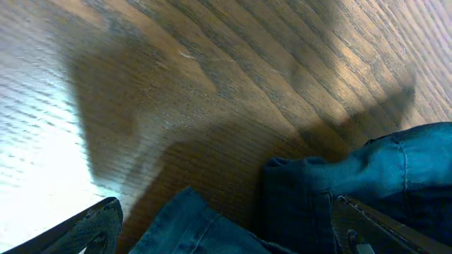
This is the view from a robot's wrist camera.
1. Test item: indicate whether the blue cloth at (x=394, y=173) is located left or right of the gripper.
Right!
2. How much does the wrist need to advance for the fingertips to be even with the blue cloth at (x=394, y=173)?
Estimated 4.0 centimeters.
